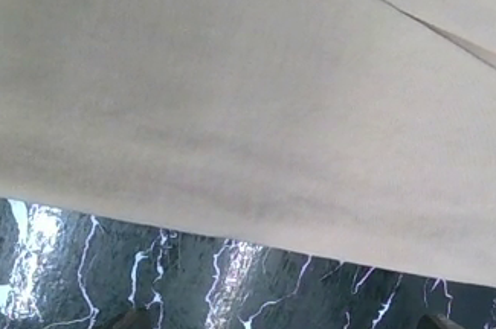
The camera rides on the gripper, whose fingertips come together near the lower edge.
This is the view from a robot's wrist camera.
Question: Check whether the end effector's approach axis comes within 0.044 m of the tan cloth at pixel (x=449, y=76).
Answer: No

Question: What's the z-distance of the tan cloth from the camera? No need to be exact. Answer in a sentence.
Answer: The tan cloth has a depth from the camera of 0.26 m.

